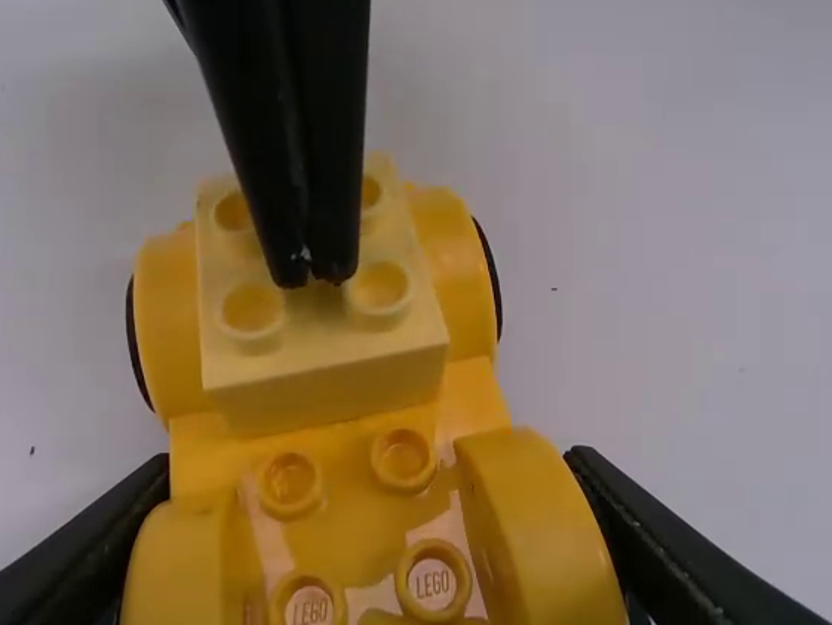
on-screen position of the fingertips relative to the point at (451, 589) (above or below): above
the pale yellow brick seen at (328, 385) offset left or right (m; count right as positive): -0.006
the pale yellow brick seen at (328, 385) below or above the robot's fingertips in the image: above
